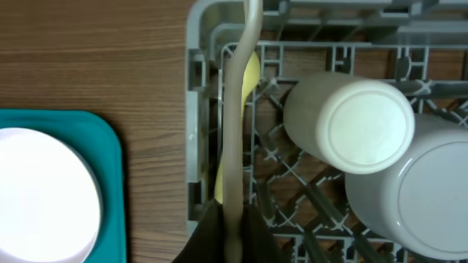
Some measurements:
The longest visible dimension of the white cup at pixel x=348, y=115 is 100 mm.
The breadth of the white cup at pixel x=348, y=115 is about 56 mm.
